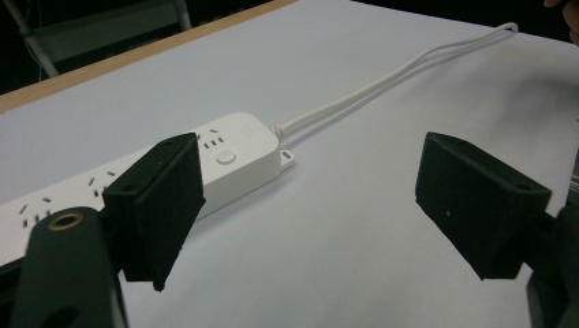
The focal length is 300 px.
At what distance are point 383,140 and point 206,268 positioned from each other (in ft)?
0.65

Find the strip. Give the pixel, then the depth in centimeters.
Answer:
(226, 160), 23.0 centimeters

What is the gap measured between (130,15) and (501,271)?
1.94 meters

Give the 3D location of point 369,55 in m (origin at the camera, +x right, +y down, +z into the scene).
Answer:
(0.118, -0.162, 0.438)

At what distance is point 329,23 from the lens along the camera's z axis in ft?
1.78

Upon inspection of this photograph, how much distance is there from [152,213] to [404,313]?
0.16 m

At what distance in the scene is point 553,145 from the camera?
11.00 inches

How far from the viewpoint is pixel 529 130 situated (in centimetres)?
29.6

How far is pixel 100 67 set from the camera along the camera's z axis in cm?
46.0

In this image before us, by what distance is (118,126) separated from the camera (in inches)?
12.58

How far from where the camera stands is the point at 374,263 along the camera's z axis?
0.20 m

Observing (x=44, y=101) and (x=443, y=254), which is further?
(x=44, y=101)

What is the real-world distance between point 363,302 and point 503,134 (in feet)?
0.76

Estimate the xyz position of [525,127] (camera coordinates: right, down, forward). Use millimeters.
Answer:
(240, -37, 300)

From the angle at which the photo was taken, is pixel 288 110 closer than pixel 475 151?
No

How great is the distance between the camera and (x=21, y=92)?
1.364 ft

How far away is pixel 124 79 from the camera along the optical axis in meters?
0.40

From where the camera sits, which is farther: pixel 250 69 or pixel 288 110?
pixel 250 69
